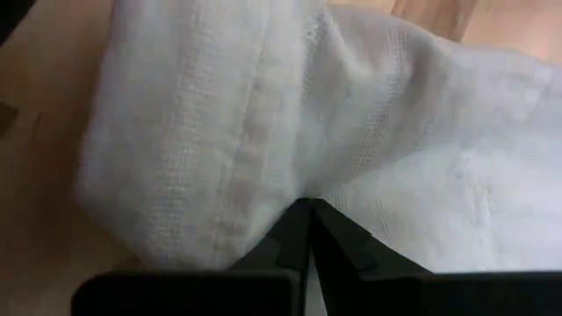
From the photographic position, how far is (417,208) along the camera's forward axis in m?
0.12

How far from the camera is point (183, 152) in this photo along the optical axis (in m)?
0.08

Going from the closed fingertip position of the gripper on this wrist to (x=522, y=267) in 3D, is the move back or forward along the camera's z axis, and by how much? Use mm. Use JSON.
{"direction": "forward", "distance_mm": 36}

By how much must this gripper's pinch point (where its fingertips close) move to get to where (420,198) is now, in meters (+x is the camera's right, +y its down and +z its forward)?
(0.049, -0.003, 0.013)

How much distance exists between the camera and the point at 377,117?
109mm

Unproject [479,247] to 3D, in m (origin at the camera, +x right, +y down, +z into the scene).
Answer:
(0.094, 0.041, 0.134)

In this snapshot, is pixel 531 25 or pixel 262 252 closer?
pixel 262 252

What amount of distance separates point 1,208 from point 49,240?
14 mm

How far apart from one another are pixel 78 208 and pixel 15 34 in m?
0.05

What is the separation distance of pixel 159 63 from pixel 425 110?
0.10m

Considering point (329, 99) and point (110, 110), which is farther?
point (329, 99)

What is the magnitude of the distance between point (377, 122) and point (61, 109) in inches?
4.01

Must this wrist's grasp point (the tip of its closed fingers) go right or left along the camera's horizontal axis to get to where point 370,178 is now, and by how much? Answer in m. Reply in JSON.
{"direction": "right", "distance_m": 0.025}

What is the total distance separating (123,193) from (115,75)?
0.03 m

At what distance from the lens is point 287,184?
10.1 centimetres

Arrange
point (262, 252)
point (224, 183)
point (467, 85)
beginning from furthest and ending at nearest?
point (467, 85) → point (224, 183) → point (262, 252)

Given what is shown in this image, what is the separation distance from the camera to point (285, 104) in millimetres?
96

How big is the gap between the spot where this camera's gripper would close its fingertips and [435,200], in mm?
60

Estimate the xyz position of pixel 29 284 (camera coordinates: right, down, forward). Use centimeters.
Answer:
(-6.7, 3.3, 7.4)

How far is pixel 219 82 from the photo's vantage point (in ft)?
0.28

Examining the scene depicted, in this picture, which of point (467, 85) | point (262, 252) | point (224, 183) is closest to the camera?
point (262, 252)

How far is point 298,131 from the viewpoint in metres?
0.10

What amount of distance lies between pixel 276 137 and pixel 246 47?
30mm

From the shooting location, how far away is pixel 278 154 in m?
0.10

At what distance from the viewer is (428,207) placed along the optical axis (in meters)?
0.12

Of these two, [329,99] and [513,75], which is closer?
[329,99]

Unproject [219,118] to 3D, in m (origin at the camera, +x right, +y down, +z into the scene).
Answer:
(-0.020, -0.013, 0.087)
